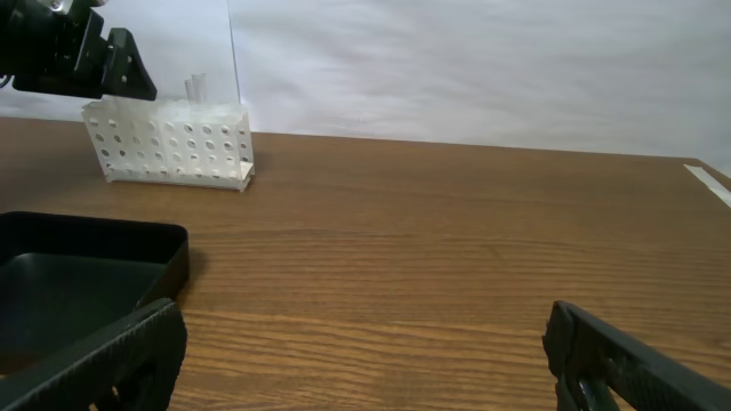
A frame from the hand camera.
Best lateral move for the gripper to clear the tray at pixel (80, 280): right.
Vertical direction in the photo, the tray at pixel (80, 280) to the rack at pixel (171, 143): up.
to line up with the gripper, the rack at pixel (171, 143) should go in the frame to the right.
